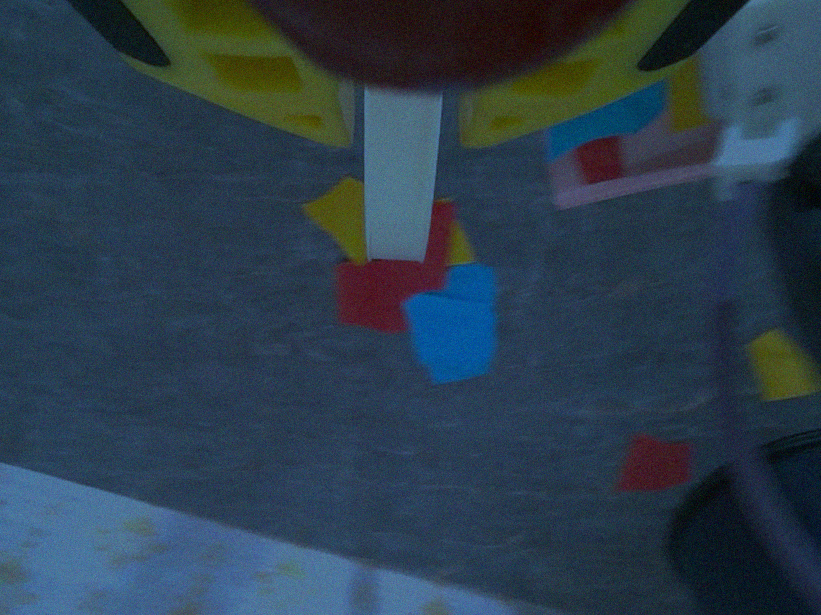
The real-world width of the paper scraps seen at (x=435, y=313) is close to 0.059 m.
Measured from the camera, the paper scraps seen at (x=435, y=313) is 0.340 m away.
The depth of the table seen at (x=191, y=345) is 0.370 m.
